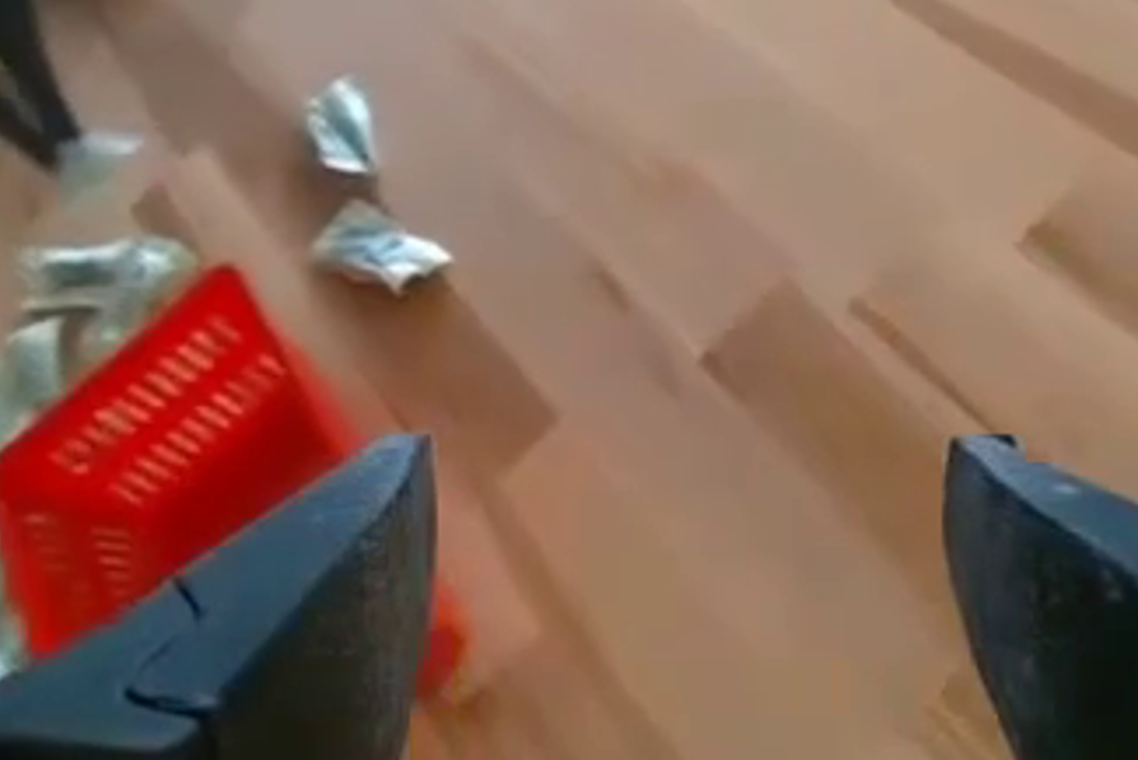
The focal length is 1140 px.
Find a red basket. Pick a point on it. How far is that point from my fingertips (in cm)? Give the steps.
Where the fingertips would meet: at (701, 478), depth ≈ 10.9 cm
Red basket: at (194, 436), depth ≈ 40.3 cm
Forward = object depth - fingertip depth = 40.3 - 10.9 = 29.4 cm
Right of the fingertips ≈ -15.1 cm
Down from the fingertips ≈ 3.5 cm
Distance = √(forward² + right² + down²) = √(29.4² + (-15.1)² + 3.5²) = 33.2 cm
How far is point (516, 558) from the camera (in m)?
0.35
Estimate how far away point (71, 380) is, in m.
0.47
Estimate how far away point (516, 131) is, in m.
0.43
